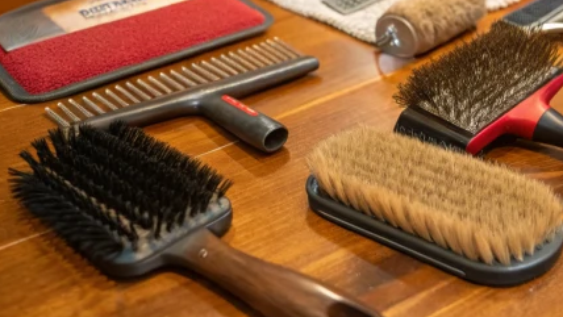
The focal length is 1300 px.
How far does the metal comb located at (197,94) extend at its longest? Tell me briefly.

6.1 in.

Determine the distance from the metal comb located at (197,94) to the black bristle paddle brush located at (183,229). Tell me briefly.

approx 5.4 in

